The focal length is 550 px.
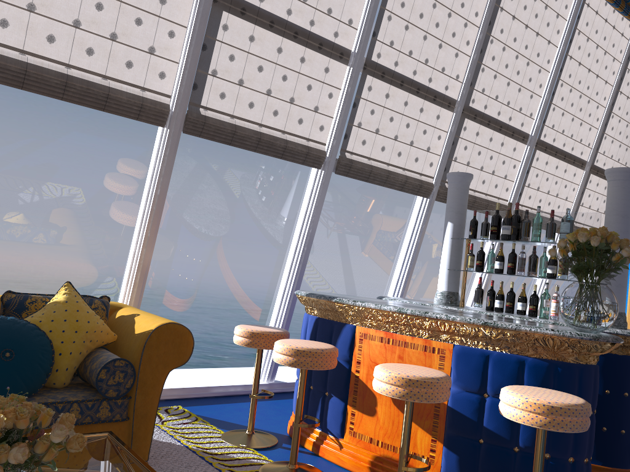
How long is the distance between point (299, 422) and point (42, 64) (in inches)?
109

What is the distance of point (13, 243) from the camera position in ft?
71.1

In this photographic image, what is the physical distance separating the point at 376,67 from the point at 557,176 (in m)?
3.59

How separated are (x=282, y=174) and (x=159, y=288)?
7813mm

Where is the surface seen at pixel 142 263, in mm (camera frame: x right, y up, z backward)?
(-1425, -172, -4220)

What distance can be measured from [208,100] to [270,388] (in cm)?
276

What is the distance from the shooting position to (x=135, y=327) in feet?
10.5

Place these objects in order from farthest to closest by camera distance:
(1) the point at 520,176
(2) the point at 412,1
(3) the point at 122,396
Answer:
(1) the point at 520,176, (2) the point at 412,1, (3) the point at 122,396

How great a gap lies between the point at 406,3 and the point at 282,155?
6.20 feet

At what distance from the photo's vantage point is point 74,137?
22989 mm

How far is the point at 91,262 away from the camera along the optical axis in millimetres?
23042

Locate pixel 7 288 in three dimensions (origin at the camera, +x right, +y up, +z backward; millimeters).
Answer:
(-12727, -1863, -21728)

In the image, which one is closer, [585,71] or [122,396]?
[122,396]

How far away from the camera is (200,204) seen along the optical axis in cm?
2483

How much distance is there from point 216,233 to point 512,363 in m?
23.0

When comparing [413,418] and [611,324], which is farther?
[413,418]

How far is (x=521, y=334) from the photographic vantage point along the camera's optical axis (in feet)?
9.44

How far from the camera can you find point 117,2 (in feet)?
11.9

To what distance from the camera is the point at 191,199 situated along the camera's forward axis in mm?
24676

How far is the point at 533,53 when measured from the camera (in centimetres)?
637

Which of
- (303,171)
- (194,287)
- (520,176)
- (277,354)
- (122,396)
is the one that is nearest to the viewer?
(122,396)

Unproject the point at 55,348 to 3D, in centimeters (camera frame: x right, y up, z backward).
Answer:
(-145, -57, -292)
